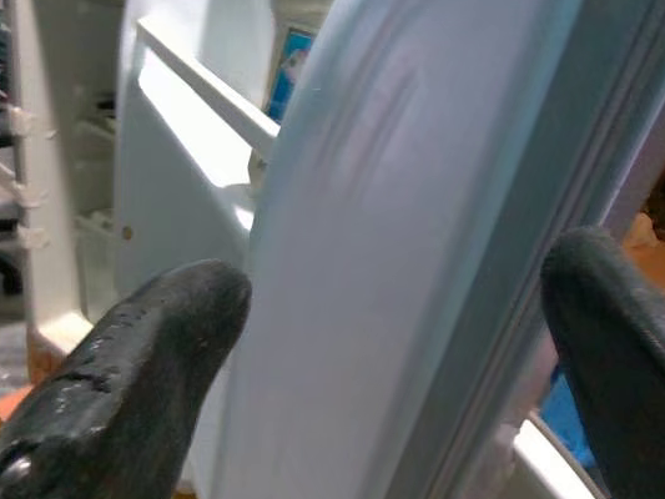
How far from the spot at pixel (x=99, y=371) is the spot at pixel (x=633, y=389), in cm? Answer: 7.0 centimeters
When you look at this picture and think about how far things are from the camera, which would you say is nearer, the spot at pixel (x=146, y=110) or the spot at pixel (x=99, y=371)? Answer: the spot at pixel (x=99, y=371)
Checking: how far is the spot at pixel (x=54, y=382) from the spot at pixel (x=609, y=445), in cm? Answer: 7.8 centimeters
Is the spot at pixel (x=625, y=90) nearer to the camera than the spot at pixel (x=633, y=389), or the other way round? Answer: the spot at pixel (x=633, y=389)
